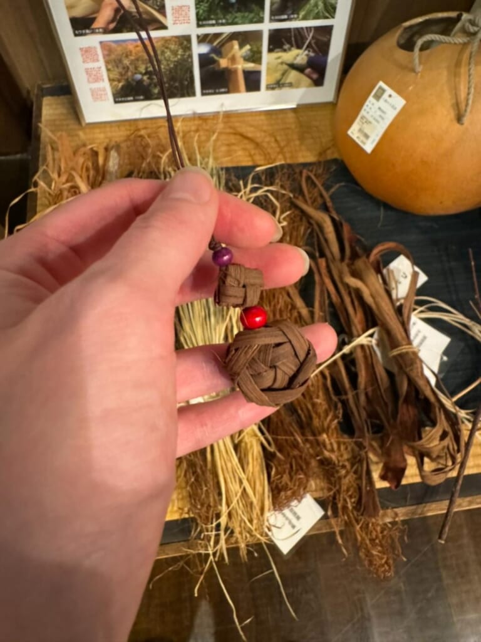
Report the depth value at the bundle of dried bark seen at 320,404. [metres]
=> 0.573 metres
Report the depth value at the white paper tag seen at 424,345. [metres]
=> 0.620 metres
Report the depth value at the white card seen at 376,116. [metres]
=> 0.600 metres
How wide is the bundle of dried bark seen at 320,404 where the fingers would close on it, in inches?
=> 4.0 inches
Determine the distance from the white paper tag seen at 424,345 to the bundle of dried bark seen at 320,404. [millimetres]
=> 114 millimetres
